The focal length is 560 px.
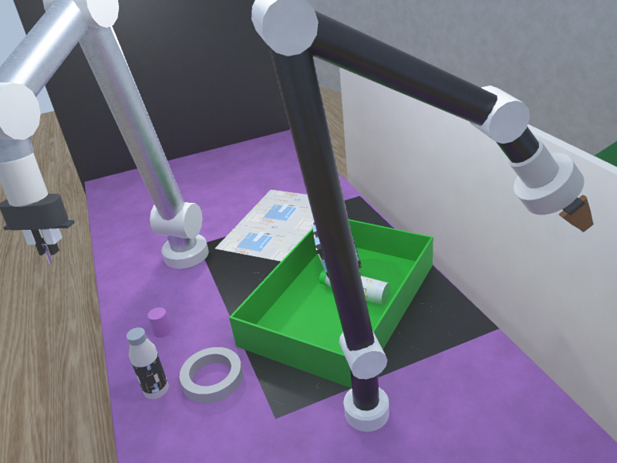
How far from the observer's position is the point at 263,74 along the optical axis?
1792 mm

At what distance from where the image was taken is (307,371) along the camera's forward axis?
1001mm

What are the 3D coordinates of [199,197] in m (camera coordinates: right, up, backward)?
(-0.310, 0.098, -1.588)

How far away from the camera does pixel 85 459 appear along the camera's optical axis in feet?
6.360

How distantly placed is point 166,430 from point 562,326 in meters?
0.824

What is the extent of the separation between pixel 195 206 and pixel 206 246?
10.7 centimetres

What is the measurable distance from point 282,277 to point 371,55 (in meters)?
0.660

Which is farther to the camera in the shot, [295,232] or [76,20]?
[295,232]

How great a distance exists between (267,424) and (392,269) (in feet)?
1.491

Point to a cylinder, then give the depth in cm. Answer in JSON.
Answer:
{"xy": [160, 322], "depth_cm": 109.7}

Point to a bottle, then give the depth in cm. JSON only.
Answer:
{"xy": [146, 364], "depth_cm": 94.2}

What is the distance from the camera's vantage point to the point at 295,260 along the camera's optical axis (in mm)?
1209

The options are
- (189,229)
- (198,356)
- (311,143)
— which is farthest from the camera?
(189,229)

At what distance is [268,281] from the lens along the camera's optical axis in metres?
1.123

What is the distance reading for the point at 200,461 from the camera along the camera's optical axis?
0.872 metres

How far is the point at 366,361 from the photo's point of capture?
80.4 centimetres

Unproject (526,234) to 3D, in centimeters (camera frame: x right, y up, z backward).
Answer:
(47.1, -0.7, -120.6)

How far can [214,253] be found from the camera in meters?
1.345

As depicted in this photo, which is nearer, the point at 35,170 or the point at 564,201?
the point at 564,201
